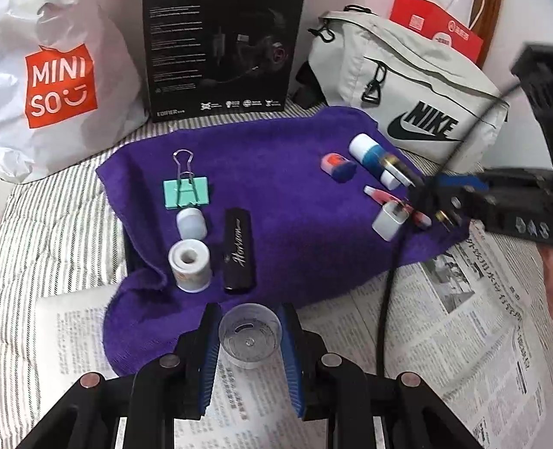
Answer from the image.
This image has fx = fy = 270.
<question>What's the camera depth reading for point 393,271 (millimeters)?</question>
<answer>239 mm</answer>
<question>How far is point 383,350 to point 466,177 (millimeters)?</question>
<answer>152 mm</answer>
<question>is point 217,192 further away than 200 mm from cam
(yes/no)</question>
<answer>Yes</answer>
